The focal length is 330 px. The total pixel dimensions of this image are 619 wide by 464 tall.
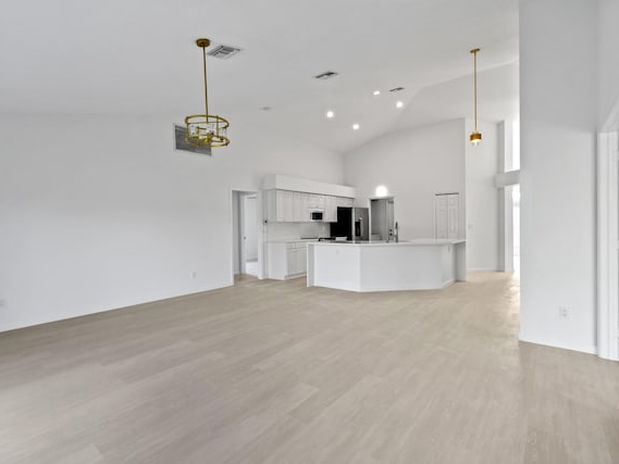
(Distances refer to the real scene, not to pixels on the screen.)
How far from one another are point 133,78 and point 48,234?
2553mm

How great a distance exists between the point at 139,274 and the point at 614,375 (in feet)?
20.3

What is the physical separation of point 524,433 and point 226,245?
19.7 ft

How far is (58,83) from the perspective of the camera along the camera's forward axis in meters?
3.69

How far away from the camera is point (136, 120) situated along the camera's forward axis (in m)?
5.60

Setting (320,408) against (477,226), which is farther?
(477,226)

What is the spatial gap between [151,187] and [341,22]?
416 cm

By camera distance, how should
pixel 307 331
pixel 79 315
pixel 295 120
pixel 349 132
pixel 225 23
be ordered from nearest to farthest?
1. pixel 225 23
2. pixel 307 331
3. pixel 79 315
4. pixel 295 120
5. pixel 349 132

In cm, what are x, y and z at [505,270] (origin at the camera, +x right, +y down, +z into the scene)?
(499, 97, 867)

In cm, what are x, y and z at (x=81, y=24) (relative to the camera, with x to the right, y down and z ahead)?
(-190, -173, 274)

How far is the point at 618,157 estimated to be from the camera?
315cm

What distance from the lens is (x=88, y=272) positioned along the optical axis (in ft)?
16.7

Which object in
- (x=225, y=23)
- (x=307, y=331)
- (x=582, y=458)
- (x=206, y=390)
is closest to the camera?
(x=582, y=458)

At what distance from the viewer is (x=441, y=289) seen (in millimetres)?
6404

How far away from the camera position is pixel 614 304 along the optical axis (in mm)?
3185

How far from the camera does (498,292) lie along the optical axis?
20.2ft

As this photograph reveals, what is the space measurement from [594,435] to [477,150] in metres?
7.90

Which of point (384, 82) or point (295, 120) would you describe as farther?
point (295, 120)

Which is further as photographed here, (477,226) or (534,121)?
(477,226)

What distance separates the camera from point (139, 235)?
5675 millimetres

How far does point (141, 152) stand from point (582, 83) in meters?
6.02

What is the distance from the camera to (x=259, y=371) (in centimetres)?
296

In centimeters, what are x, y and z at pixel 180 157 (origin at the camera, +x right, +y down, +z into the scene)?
(-245, -142, 626)
